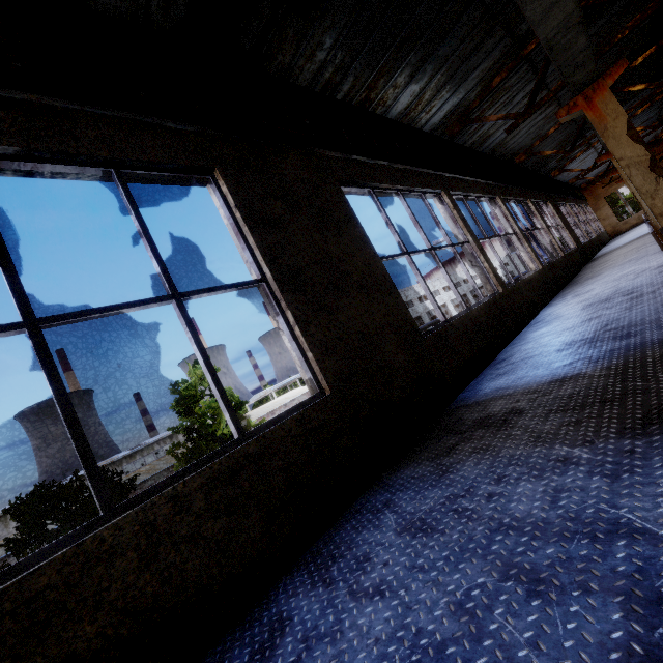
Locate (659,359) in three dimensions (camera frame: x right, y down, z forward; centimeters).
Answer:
(255, 22, 258)

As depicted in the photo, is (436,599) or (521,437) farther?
(521,437)

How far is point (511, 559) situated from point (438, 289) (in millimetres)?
56734

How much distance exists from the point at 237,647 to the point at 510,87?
11.8 meters

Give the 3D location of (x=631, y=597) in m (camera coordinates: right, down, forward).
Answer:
(0.98, 0.86, 1.08)

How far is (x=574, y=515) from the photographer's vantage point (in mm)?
1524

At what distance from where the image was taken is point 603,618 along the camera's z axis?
3.48ft

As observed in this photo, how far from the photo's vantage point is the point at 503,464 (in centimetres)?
225

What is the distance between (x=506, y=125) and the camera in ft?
35.0

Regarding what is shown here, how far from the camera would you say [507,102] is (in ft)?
30.5

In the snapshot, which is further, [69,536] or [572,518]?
[69,536]

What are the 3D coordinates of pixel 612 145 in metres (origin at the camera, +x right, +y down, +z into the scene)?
(5.62, -3.72, 6.62)

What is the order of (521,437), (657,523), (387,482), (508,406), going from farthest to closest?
1. (508,406)
2. (387,482)
3. (521,437)
4. (657,523)

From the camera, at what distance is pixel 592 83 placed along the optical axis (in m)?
6.56

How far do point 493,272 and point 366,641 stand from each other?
7.35 m

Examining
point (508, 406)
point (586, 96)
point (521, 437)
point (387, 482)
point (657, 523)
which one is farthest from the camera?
point (586, 96)

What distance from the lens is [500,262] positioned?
8297 mm

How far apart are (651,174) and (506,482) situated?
25.5 ft

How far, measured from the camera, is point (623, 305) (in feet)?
15.7

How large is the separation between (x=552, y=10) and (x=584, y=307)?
4450 millimetres

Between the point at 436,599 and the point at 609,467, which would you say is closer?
the point at 436,599

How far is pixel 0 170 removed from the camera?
2475mm

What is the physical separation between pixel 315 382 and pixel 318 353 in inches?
11.5
